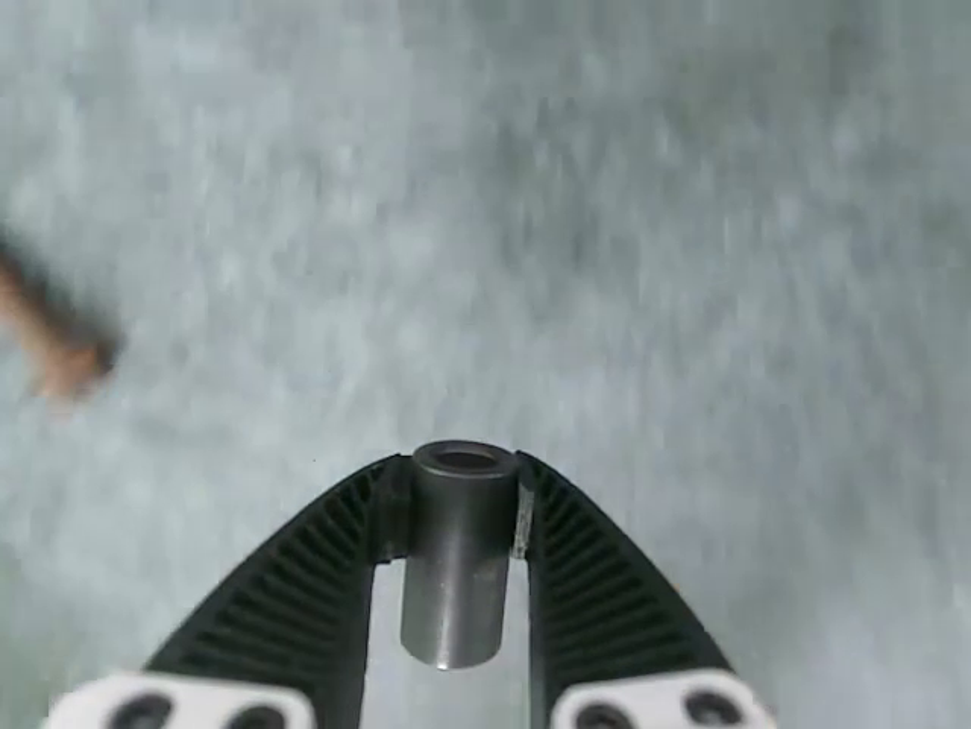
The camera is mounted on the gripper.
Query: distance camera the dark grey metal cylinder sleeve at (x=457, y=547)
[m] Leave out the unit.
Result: 0.116
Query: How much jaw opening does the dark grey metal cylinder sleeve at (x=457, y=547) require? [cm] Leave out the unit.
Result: 1.8
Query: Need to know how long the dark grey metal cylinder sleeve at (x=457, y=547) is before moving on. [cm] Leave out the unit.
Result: 4.0
